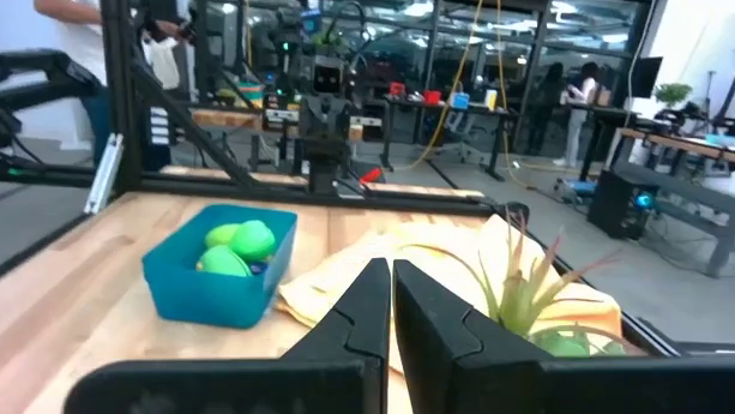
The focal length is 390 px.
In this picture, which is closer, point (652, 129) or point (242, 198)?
point (242, 198)

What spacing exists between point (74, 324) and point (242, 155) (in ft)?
8.301

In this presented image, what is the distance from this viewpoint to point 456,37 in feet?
14.750

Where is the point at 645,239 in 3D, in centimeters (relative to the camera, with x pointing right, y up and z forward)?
(231.4, -27.0, 325.0)

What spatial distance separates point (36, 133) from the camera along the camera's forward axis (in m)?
3.696

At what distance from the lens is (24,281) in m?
0.432

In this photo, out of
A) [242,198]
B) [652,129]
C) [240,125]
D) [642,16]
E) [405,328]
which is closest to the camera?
[405,328]

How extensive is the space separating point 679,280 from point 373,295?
3303 millimetres

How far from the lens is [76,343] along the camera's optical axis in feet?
1.159

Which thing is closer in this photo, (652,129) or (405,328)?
(405,328)

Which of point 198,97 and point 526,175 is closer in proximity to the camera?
point 198,97

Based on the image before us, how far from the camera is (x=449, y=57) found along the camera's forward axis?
4.551 meters

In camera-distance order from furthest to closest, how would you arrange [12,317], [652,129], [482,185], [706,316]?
1. [482,185]
2. [652,129]
3. [706,316]
4. [12,317]

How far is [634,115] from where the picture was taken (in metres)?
3.492

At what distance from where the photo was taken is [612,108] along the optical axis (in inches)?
142.30

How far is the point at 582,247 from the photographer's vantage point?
293.7cm

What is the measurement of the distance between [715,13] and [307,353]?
208.28 inches

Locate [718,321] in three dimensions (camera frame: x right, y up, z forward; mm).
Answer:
(1968, -639, 2192)

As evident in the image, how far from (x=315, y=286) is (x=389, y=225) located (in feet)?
0.884

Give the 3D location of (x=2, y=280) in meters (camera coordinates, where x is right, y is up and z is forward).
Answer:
(-0.407, -0.082, 0.428)

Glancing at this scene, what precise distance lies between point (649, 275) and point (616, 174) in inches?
39.50

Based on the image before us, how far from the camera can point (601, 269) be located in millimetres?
2632

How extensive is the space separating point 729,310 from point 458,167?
295.2cm
